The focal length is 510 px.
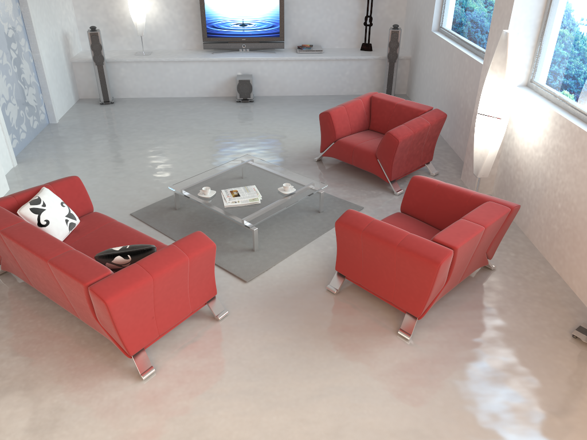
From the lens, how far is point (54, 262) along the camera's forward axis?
3.19m

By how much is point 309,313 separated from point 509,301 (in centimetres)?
159

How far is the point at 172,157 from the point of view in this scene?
21.0 ft

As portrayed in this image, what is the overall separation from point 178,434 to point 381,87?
7.04 meters

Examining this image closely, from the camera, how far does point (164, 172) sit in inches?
237

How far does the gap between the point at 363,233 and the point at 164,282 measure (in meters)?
1.43

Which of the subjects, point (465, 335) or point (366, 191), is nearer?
point (465, 335)

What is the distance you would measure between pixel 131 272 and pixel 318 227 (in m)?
2.22

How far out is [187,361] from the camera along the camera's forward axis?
3468mm

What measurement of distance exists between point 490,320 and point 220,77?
20.2 feet

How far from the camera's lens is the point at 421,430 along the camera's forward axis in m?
3.01

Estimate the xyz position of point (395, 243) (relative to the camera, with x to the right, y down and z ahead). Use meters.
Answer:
(0.71, 0.16, 3.51)

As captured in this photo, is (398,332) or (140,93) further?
(140,93)

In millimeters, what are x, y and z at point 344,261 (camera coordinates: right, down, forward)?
(402, 329, 4029)

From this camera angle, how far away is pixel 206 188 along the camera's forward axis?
4927mm

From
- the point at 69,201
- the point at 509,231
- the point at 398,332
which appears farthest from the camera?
the point at 509,231

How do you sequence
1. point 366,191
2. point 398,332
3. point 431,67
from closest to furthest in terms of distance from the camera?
point 398,332 < point 366,191 < point 431,67

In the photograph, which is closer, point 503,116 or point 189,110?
point 503,116

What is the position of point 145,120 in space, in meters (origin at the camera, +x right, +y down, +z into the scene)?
(-2.20, -1.49, 7.57)

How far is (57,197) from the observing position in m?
4.12

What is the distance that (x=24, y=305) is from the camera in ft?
13.0

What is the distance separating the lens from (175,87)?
8453 mm

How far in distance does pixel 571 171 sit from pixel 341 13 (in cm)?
562
